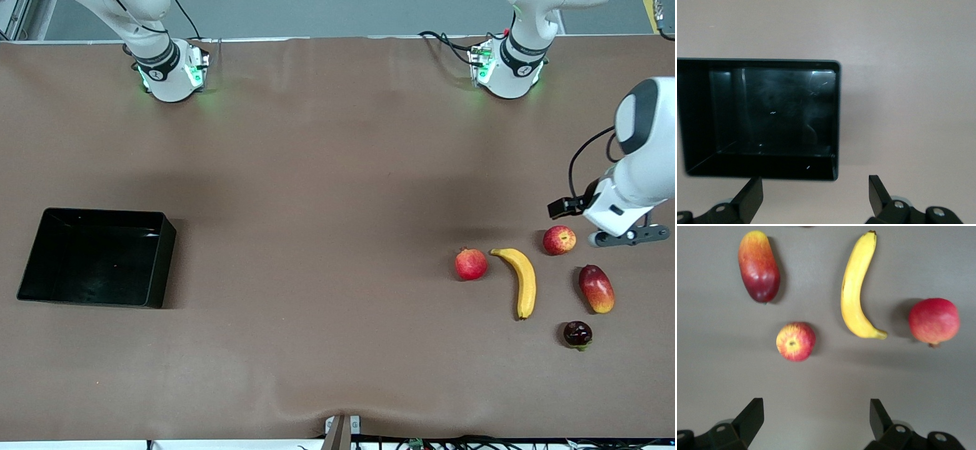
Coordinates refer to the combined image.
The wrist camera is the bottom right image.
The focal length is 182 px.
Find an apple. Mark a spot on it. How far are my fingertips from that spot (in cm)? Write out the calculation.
Where the fingertips would meet: at (816, 408), depth ≈ 16.4 cm
Apple: at (795, 341), depth ≈ 32.3 cm
Forward = object depth - fingertip depth = 32.3 - 16.4 = 15.9 cm
Right of the fingertips ≈ -4.7 cm
Down from the fingertips ≈ -6.0 cm
Total distance = √(forward² + right² + down²) = √(15.9² + (-4.7)² + (-6.0)²) = 17.6 cm
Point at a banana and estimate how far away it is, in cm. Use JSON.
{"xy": [857, 286], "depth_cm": 31.3}
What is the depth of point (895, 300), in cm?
34.7
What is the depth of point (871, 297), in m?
0.350
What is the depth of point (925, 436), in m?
0.409
